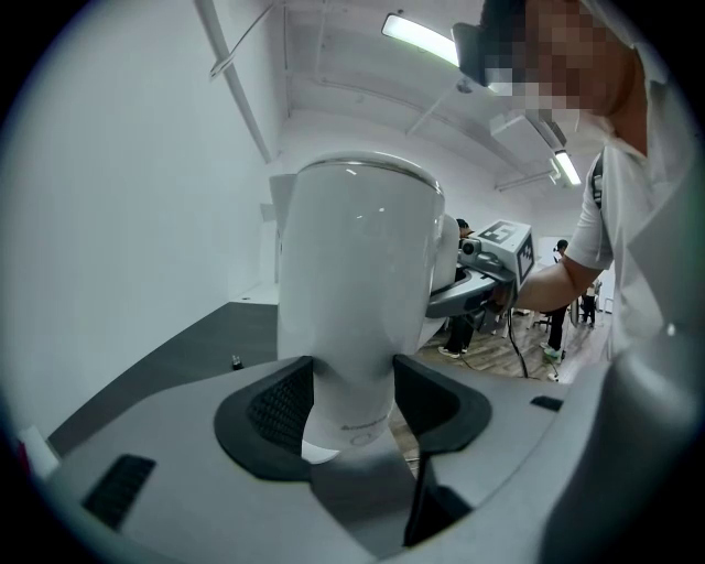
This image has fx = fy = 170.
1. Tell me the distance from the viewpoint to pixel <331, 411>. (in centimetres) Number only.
9.7
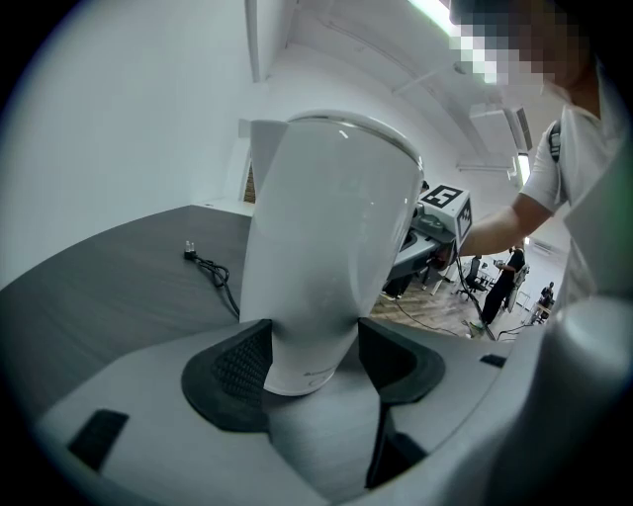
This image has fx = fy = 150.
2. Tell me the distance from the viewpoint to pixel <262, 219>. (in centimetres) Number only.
8.8
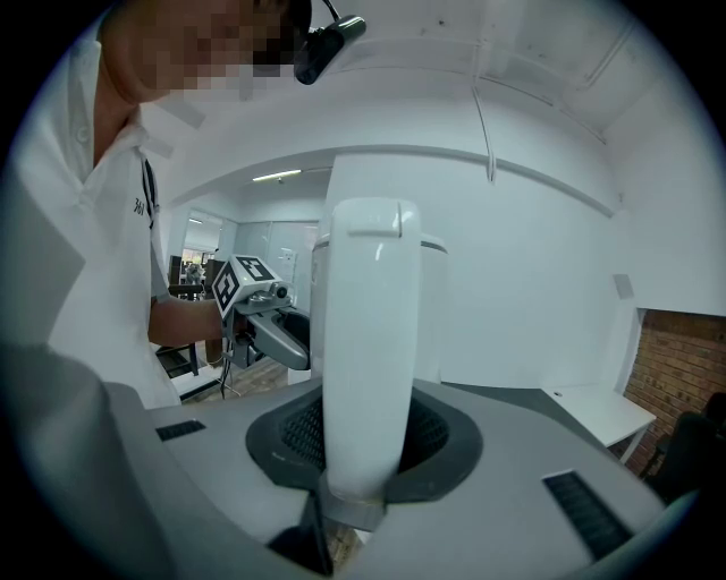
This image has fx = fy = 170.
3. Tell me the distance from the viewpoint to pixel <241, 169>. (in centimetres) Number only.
115.7
